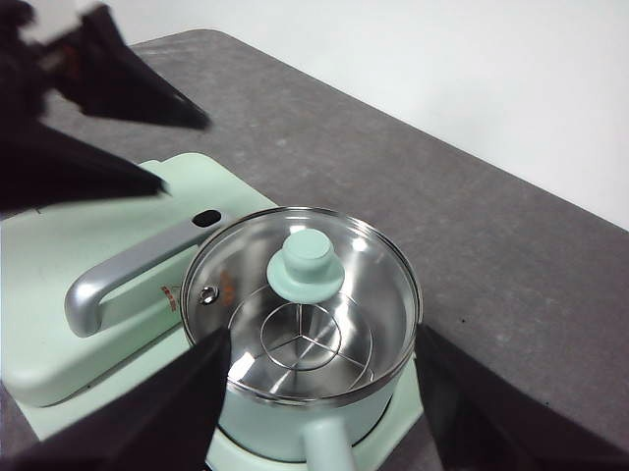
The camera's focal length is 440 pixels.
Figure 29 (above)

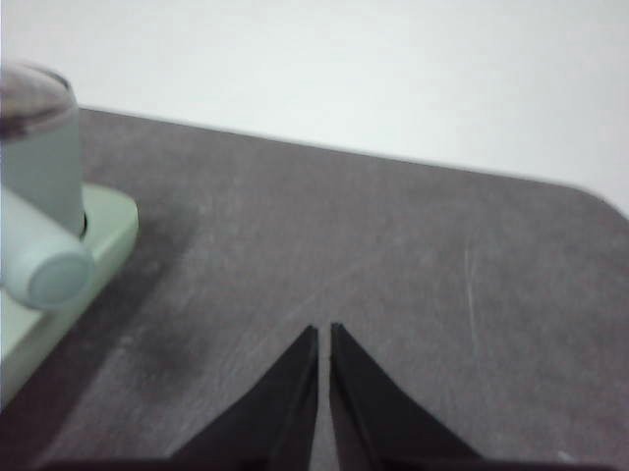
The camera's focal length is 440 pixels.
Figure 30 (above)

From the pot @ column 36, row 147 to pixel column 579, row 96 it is 0.702 metres.
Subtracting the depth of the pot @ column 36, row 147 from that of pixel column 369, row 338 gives 0.104 metres.
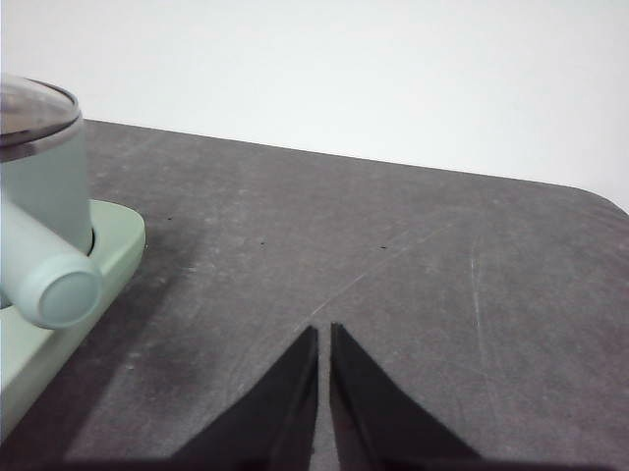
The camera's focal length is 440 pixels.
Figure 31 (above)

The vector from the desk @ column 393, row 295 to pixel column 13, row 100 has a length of 0.320 metres.
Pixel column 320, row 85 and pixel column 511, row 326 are 0.460 metres apart.
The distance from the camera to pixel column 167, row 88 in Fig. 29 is 0.249 metres.
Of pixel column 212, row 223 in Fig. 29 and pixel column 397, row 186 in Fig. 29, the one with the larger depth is pixel column 397, row 186 in Fig. 29.
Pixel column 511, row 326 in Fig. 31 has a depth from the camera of 0.378 metres.
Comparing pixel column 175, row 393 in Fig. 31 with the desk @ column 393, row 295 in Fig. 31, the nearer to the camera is pixel column 175, row 393 in Fig. 31.
